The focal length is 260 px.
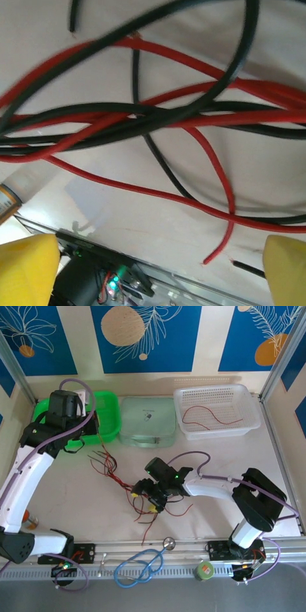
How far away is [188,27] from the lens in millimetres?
85

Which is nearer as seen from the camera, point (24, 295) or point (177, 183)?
point (24, 295)

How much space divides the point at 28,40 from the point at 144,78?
2.92 inches

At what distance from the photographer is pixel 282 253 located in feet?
0.263

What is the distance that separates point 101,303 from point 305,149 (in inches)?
14.30

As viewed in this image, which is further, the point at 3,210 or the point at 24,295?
the point at 3,210

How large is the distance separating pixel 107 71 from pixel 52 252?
0.258 feet

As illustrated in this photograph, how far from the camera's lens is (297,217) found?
0.351ft

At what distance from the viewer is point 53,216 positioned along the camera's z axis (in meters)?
0.378

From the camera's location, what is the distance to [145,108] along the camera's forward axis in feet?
0.265

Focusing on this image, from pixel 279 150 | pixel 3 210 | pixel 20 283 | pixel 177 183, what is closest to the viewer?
pixel 20 283

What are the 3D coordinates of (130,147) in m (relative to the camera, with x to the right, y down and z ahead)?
(-0.013, -0.003, 0.149)

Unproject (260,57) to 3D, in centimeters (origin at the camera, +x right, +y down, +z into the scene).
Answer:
(3.3, -2.9, 7.8)

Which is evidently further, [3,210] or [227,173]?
[3,210]

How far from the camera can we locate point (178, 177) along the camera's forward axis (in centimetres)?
14.2

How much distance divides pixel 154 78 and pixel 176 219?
0.102 m

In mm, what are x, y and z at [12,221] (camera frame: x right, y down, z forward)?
(-319, 155, 591)

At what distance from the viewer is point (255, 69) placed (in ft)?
0.266

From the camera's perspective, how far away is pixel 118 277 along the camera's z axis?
0.352 metres

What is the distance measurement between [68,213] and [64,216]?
2.0cm

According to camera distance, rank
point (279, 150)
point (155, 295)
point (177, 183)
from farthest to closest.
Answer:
1. point (155, 295)
2. point (177, 183)
3. point (279, 150)

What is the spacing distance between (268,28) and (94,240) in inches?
12.65

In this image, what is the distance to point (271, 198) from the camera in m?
0.112
